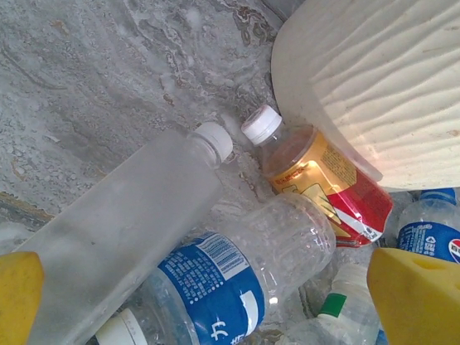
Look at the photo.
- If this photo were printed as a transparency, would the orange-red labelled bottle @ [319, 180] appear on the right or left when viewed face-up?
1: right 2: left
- 1
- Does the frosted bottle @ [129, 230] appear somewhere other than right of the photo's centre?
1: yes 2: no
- 1
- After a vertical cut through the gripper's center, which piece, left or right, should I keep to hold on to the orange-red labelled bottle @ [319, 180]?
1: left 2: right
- 2
